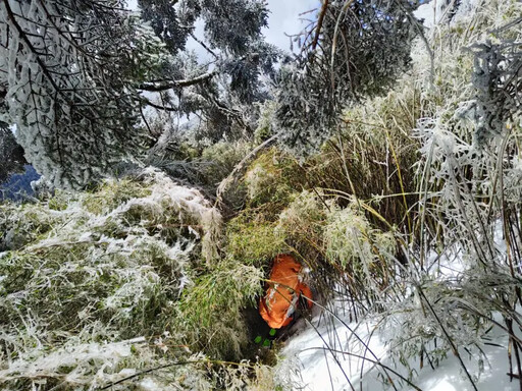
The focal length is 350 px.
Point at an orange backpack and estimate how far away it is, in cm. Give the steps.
Pixel: (282, 292)
Endpoints: (273, 328), (292, 257)
Apparent span = √((292 − 273)² + (328 − 257)²) = 73 px
Actual span ≈ 62.0 cm
Distance from the camera = focal length × actual span / apparent span = 350 × 62.0 / 73 = 297.3 cm
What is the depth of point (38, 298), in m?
2.168
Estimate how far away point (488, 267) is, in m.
1.414
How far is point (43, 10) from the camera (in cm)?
138.3
